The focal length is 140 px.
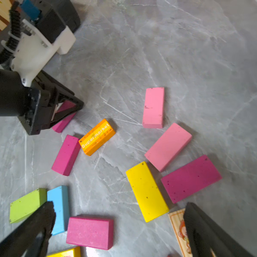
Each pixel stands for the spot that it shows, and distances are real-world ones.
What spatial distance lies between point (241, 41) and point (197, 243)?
0.280 m

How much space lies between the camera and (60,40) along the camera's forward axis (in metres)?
0.180

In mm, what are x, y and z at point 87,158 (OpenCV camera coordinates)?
(-70, 47, 240)

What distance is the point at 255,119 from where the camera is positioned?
0.629 ft

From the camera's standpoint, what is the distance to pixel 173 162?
0.197 m

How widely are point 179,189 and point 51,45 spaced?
0.737ft

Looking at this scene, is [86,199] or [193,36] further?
[193,36]

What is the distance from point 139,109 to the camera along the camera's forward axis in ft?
0.803

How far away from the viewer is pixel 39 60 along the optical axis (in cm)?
17.6

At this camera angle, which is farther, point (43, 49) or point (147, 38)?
point (147, 38)

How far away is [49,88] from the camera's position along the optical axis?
18.9cm

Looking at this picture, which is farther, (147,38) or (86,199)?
(147,38)

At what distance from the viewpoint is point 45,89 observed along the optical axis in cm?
18.7

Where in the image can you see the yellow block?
(146, 191)

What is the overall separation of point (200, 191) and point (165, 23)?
0.302 meters

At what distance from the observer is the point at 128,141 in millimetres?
229

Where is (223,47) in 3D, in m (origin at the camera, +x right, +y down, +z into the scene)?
(0.152, -0.123, 0.245)

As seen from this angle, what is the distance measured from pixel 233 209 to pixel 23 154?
353 millimetres
